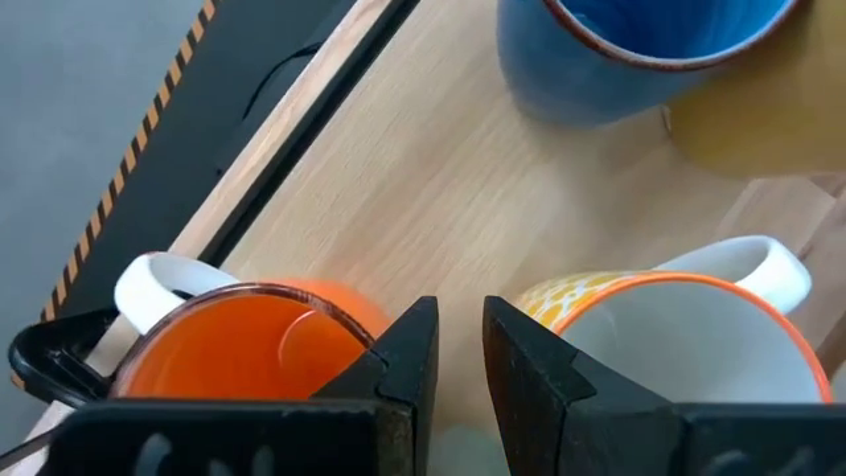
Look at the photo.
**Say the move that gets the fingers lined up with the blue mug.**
Right by 4 centimeters and up by 6 centimeters

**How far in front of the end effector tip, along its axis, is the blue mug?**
4 centimeters

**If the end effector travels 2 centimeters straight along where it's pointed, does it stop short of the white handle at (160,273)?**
Yep

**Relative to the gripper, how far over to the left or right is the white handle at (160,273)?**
Left by 10 centimeters

